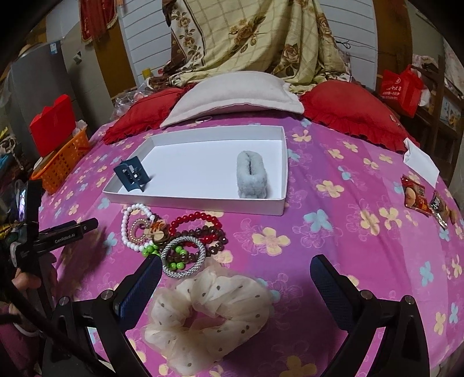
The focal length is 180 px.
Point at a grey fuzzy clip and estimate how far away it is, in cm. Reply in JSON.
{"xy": [251, 175], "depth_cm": 22.1}
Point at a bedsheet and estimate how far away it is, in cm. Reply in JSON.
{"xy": [333, 246], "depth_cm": 18.1}
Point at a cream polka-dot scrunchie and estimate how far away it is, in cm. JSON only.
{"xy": [207, 313], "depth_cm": 14.2}
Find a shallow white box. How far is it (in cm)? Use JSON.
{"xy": [203, 203], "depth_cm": 24.4}
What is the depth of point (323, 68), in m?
0.723
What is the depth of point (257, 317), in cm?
14.4
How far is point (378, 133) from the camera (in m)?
0.314
